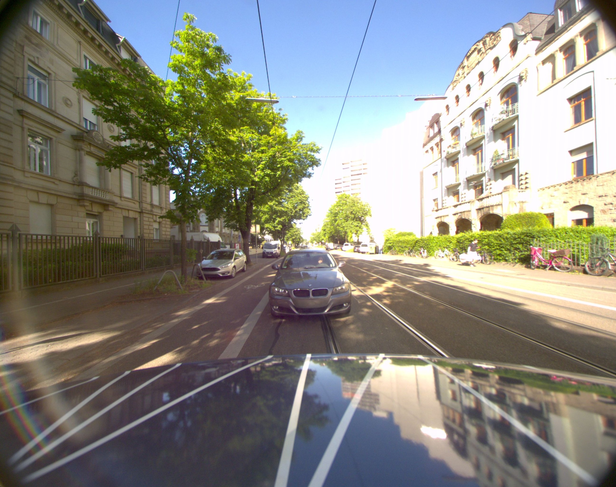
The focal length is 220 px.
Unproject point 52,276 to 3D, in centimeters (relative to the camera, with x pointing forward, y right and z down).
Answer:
(909, -1077, 130)

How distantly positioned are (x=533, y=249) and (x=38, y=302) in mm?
20036

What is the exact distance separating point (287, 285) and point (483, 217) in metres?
21.3

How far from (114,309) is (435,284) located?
10.8 metres

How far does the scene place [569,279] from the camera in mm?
8594

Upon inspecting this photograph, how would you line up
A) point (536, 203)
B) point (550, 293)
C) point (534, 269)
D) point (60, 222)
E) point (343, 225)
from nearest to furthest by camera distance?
point (550, 293) → point (534, 269) → point (60, 222) → point (536, 203) → point (343, 225)

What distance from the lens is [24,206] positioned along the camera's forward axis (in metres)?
11.3

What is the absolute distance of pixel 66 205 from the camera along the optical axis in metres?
13.2

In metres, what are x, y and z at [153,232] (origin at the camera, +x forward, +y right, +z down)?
(20.59, -14.87, -1.27)

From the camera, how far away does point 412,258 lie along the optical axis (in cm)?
2174

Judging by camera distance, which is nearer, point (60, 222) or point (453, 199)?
point (60, 222)

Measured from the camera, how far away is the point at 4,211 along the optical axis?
34.0ft

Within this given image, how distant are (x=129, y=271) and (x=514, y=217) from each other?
71.3 ft

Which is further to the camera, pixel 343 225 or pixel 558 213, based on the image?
pixel 343 225

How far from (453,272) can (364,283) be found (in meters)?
6.36

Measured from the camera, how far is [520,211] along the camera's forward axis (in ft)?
53.1

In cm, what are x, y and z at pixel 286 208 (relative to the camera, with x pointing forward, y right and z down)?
(3380, -349, -576)

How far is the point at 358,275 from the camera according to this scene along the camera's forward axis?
11.3m

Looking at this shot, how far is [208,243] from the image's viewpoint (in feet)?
64.5

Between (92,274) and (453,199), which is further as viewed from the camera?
(453,199)

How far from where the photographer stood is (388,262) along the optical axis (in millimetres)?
18901

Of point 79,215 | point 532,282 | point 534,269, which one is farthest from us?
point 79,215

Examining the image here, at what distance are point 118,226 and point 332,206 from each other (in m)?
47.5
